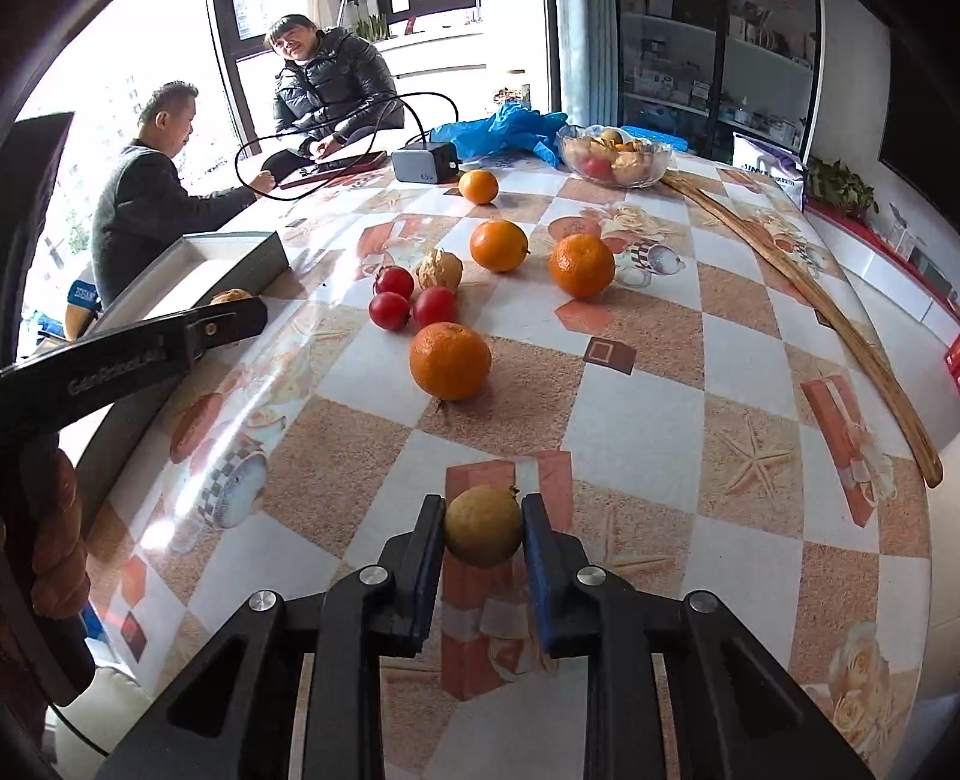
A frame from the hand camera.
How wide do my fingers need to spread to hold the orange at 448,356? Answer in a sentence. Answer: A gripper closing on the orange at 448,356 needs an opening of about 35 mm.
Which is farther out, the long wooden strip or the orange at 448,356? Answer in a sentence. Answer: Depth comparison of the long wooden strip and the orange at 448,356: the farther is the long wooden strip.
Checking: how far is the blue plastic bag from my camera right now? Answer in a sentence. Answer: In camera coordinates, the blue plastic bag has a depth of 344 mm.
